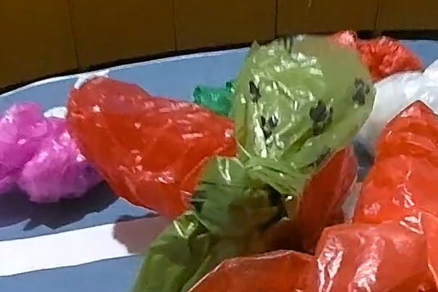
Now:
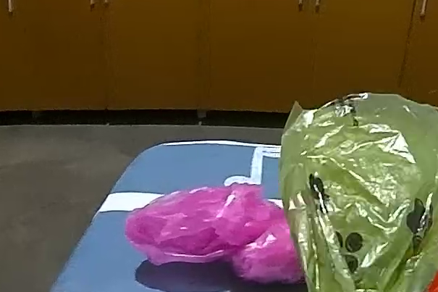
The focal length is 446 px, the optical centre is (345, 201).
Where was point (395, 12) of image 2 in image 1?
out of view
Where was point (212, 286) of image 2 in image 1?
[15, 218]
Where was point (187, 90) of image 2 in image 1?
[64, 51]
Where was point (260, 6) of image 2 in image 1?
out of view
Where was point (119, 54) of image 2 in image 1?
out of view
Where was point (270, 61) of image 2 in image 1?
[140, 3]
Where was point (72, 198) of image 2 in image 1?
out of view
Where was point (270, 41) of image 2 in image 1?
out of view
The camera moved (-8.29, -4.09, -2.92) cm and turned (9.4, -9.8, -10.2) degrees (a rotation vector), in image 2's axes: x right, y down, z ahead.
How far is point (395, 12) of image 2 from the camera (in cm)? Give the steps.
Match in image 1: out of view, so can't triangulate
Depth by eye ≈ 150.1 cm
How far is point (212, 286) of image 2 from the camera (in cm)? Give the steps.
Match in image 1: (15, 218)
Lens distortion: too large to triangulate
Depth by eye ≈ 29.0 cm
